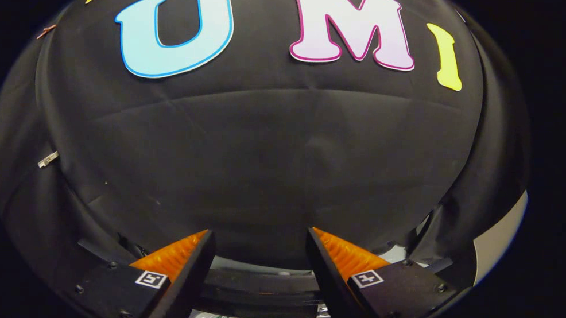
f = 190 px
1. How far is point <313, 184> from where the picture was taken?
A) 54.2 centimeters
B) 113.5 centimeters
A
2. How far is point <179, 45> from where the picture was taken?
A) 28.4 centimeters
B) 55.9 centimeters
A
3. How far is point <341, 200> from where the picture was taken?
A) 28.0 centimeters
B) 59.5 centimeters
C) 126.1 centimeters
B
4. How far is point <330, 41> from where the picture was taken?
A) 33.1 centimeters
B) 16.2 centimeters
A
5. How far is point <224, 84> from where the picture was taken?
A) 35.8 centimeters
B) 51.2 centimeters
A
